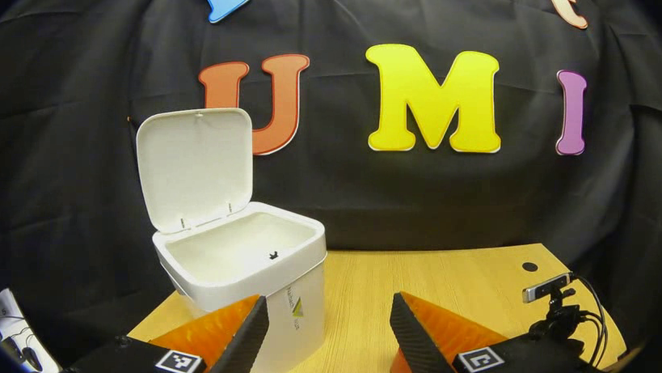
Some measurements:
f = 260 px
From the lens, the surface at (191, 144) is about 13 in away.
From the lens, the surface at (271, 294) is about 10 in away.
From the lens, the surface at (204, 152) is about 14 in away.
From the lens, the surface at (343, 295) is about 22 in away.
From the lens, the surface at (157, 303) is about 26 in away.
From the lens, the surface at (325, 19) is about 21 in away.
